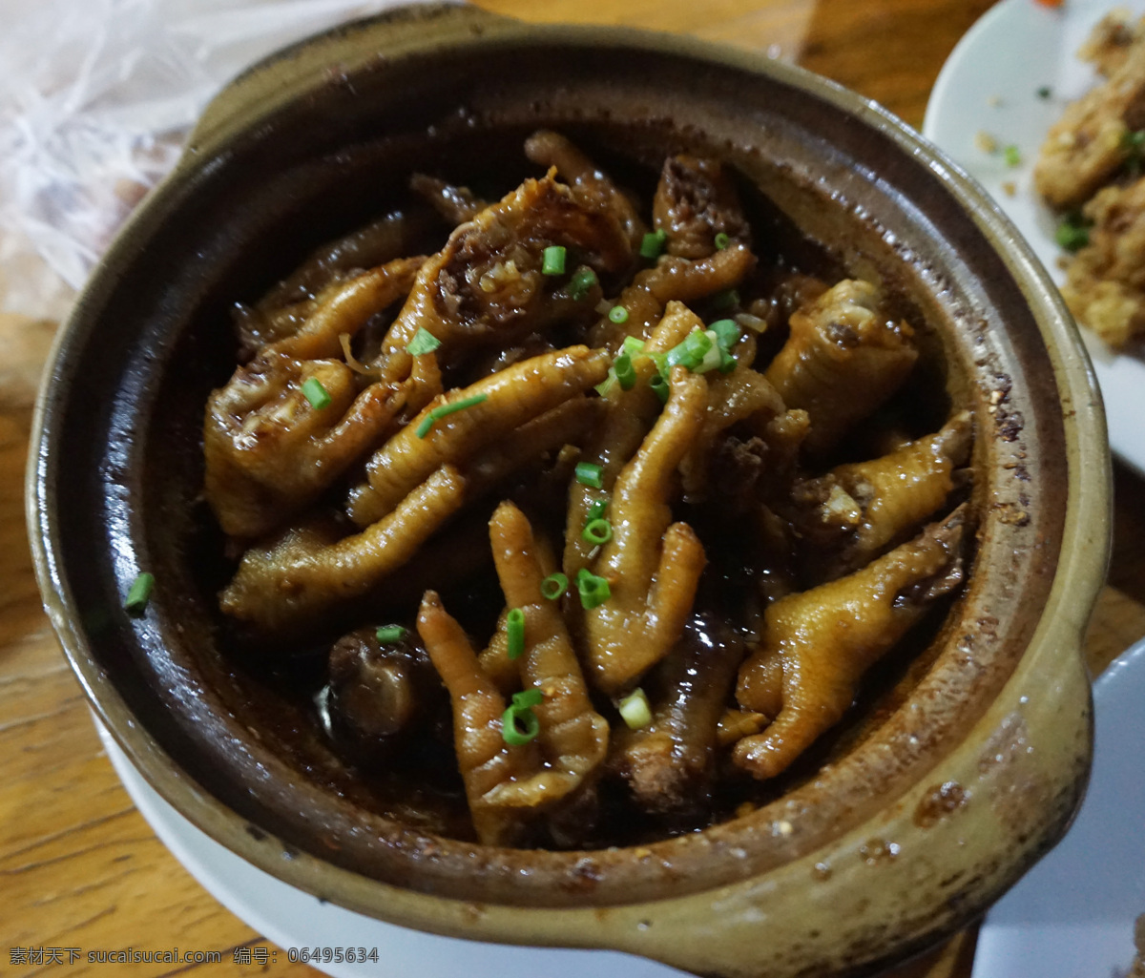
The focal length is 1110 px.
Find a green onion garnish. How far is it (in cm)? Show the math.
Position in the image: (447, 411)
Opposite edges: (414, 432), (487, 394)
Size in pixels = √((487 - 414)² + (432 - 394)²) = 82 px
Physical size ≈ 1.6 cm
Depth = focal length · physical size / size in pixels = 1110 · 1.6 / 82 = 21.7 cm
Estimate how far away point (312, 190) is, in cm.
24.9
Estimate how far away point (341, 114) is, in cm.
24.6
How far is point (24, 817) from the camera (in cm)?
25.4
